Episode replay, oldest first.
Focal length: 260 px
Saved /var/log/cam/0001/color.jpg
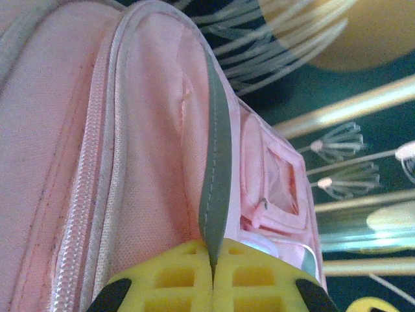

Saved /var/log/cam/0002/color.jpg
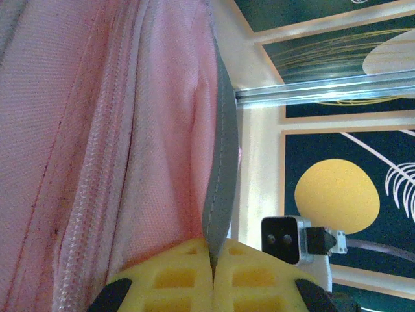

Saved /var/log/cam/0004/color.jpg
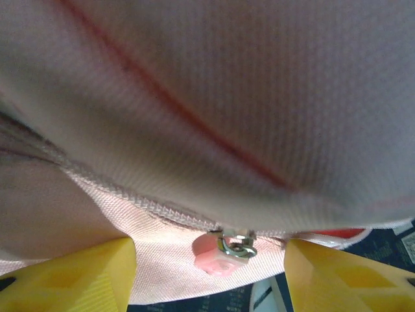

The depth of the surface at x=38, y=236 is 0.086 metres.
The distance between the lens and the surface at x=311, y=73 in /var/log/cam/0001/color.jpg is 0.339 metres.
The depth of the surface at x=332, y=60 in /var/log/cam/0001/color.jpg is 0.320 metres.
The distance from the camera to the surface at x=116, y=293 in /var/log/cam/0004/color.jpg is 0.076 metres.
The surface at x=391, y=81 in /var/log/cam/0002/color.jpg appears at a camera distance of 0.550 metres.
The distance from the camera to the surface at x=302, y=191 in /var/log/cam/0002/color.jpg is 0.637 metres.
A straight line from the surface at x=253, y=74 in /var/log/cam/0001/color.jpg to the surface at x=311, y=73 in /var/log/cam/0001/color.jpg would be 0.076 metres long.
